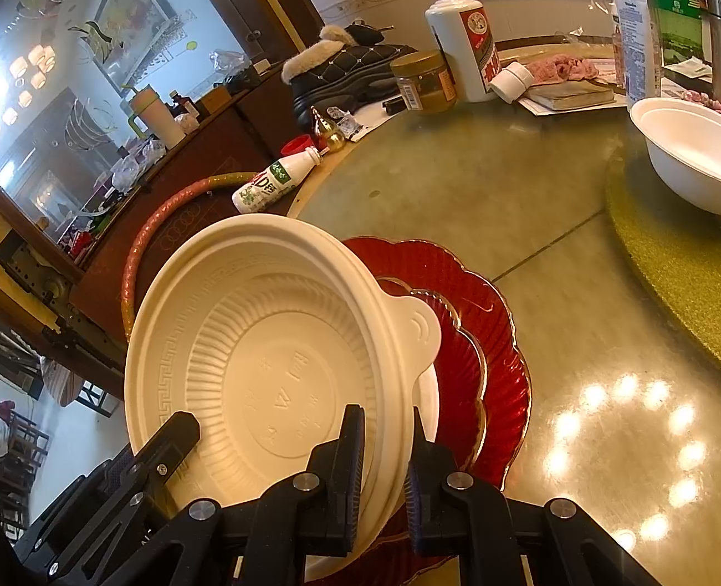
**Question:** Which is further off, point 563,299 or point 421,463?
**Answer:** Point 563,299

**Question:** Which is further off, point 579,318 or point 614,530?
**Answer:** Point 579,318

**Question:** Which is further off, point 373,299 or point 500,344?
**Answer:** Point 500,344

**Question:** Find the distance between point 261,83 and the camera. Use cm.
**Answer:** Approximately 117.8 centimetres

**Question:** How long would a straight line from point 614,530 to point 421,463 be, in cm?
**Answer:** Approximately 15.2 centimetres

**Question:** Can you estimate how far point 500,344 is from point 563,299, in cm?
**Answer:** Approximately 11.4 centimetres

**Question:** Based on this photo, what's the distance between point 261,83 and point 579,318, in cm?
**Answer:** Approximately 143.4 centimetres

